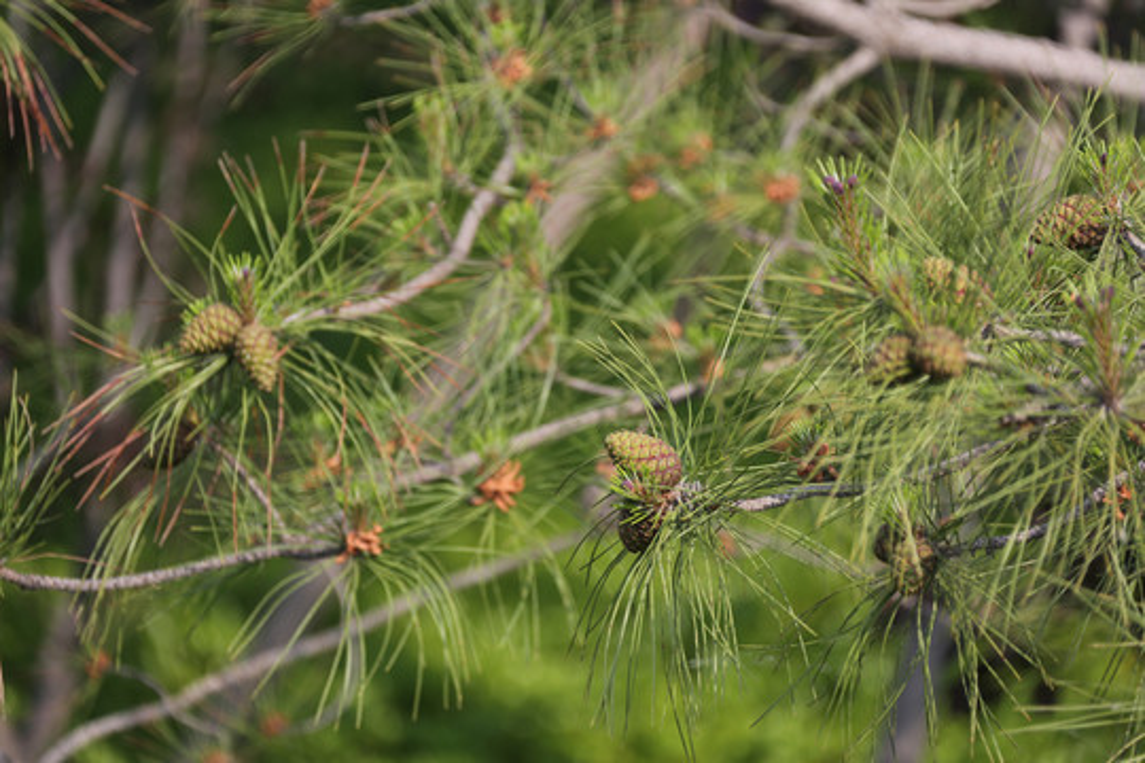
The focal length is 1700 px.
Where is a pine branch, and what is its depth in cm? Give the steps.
Location: (548, 433)
Endpoints: (397, 484), (702, 384)
Span in pixels = sqrt((702 - 397)^2 + (484 - 384)^2) = 321 px
Physical span ≈ 25.6 cm
Distance from the camera = focal length * physical span / span in pixels = 1700 * 25.6 / 321 = 135.6 cm
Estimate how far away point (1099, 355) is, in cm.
91.9
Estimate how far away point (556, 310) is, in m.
1.475
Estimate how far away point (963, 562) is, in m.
1.047
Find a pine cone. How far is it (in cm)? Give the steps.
Location: (1073, 223)
Endpoints: (1033, 229), (1105, 217)
Span in pixels = sqrt((1105 - 1033)^2 + (229 - 217)^2) = 73 px
Physical span ≈ 4.5 cm
Distance from the camera = focal length * physical span / span in pixels = 1700 * 4.5 / 73 = 104.8 cm
